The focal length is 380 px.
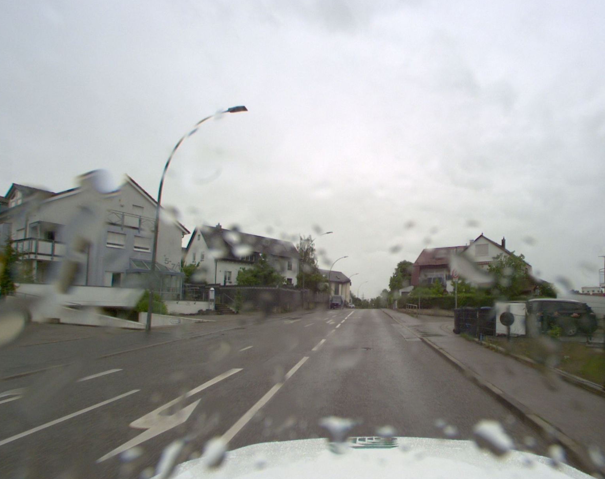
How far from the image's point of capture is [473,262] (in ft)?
173

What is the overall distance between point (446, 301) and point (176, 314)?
24.5m

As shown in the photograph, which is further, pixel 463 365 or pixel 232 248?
pixel 232 248

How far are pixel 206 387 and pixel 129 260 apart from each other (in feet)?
88.4

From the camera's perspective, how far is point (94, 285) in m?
29.5

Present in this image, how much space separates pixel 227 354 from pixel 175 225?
1064 inches

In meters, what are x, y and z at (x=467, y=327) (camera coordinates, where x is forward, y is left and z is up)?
(12.42, -5.84, -3.01)

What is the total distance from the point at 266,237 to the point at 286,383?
56.0 metres

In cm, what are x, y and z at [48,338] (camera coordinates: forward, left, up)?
(1421, 850, -345)

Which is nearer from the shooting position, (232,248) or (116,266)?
(116,266)

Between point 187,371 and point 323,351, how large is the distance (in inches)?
152

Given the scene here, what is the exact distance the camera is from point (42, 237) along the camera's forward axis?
101 feet

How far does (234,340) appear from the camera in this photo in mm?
14364

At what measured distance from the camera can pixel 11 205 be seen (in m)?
33.9

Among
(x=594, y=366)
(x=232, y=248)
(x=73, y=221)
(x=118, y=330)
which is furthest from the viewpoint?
(x=232, y=248)

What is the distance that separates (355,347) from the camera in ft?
37.4

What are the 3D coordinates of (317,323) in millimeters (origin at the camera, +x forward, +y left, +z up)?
(22690, -995, -5028)

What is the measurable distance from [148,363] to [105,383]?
2232 millimetres

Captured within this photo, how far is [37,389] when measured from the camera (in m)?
7.21

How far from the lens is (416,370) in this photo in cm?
745

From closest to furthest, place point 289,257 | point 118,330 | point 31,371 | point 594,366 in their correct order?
1. point 594,366
2. point 31,371
3. point 118,330
4. point 289,257

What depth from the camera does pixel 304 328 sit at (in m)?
19.0

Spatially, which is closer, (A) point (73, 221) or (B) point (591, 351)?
(B) point (591, 351)
